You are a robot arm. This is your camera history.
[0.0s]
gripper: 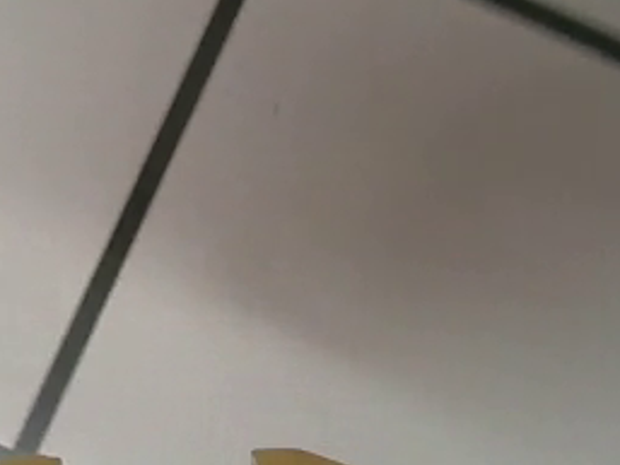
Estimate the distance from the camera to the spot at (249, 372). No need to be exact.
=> 155 mm
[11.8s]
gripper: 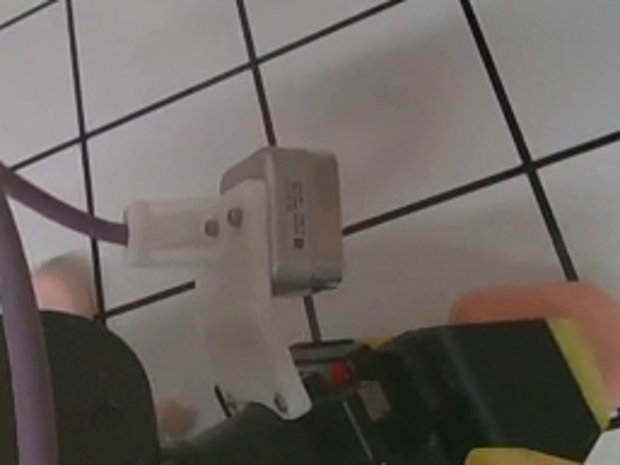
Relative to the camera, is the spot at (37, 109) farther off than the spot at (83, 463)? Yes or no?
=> yes
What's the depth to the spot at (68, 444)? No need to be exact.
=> 193 mm
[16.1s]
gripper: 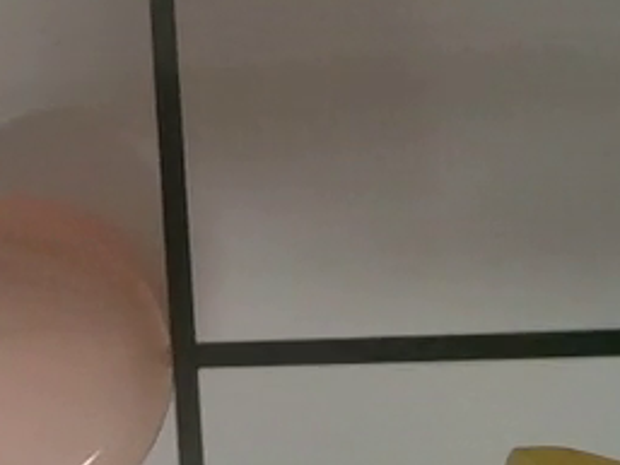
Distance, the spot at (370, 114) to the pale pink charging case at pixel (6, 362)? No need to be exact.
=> 64 mm
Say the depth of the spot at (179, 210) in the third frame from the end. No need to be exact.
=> 149 mm
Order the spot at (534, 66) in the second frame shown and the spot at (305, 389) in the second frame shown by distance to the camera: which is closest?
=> the spot at (305, 389) in the second frame shown
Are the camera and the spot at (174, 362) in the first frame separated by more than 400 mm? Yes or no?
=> no
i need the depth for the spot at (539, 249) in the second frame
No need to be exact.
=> 379 mm
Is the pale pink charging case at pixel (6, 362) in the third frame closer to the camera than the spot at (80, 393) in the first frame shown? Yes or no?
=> yes
